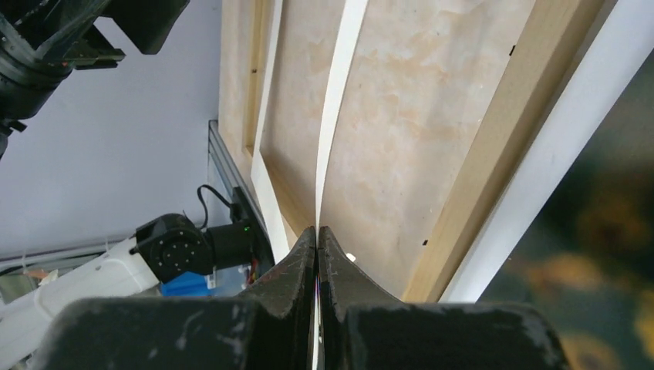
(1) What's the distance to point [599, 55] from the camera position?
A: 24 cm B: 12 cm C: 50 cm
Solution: B
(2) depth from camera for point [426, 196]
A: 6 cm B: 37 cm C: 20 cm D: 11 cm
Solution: C
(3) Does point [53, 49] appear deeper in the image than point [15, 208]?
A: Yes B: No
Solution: B
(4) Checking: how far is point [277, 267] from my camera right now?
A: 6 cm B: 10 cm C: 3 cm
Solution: B
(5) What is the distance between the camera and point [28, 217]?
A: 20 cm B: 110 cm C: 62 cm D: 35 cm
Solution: C
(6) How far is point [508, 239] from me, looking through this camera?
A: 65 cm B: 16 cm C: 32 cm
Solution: B
